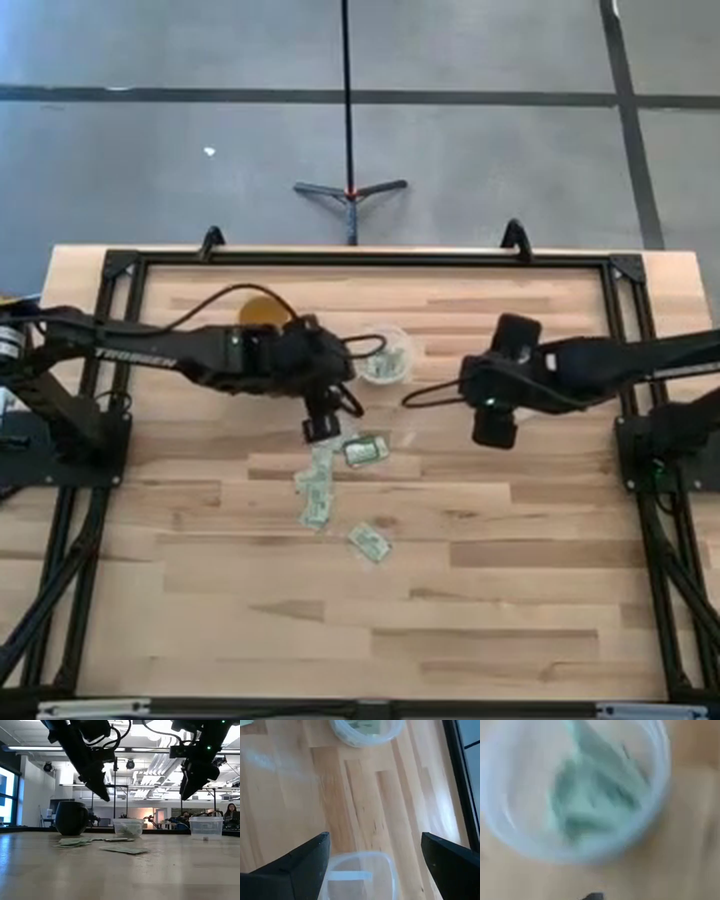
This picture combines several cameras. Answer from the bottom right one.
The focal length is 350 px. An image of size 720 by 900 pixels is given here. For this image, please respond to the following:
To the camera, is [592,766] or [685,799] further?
[685,799]

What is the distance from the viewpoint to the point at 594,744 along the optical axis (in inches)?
8.14

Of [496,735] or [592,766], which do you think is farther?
[496,735]

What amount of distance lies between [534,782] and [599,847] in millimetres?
101

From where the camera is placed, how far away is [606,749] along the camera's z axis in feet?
0.689

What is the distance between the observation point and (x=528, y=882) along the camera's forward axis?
233 mm

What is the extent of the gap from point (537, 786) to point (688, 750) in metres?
0.107

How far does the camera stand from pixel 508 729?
0.929 ft

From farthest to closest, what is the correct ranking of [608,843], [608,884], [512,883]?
[512,883], [608,884], [608,843]

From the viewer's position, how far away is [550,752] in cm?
26.4

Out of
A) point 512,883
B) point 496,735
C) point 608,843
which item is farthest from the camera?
point 496,735

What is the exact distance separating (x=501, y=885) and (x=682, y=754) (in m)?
0.148

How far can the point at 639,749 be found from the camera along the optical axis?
0.243 meters

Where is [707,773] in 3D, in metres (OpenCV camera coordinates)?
(0.069, -0.023, 0.221)

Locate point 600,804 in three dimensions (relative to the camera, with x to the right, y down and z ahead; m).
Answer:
(0.001, -0.003, 0.187)

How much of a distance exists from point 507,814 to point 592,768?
0.293 ft

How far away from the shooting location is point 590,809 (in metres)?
0.187

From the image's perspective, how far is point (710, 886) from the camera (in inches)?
7.70

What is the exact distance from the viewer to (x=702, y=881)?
198 mm

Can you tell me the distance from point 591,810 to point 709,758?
90 millimetres

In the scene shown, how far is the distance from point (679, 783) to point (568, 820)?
7.9 cm

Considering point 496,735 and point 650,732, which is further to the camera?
point 496,735

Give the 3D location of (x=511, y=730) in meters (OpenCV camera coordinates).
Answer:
(-0.065, -0.059, 0.282)
